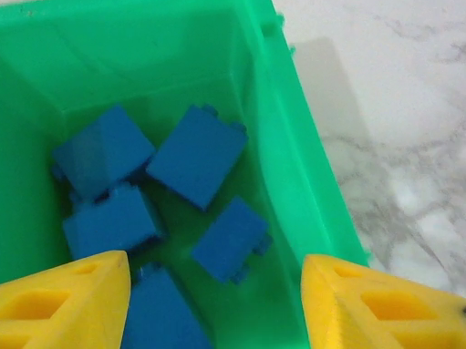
measured fingertip distance to the green bin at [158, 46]:
103 millimetres.
measured fingertip distance to the blue lego at [192, 162]:
72 millimetres.
measured fingertip distance to the small blue brick at [109, 150]:
89 millimetres.
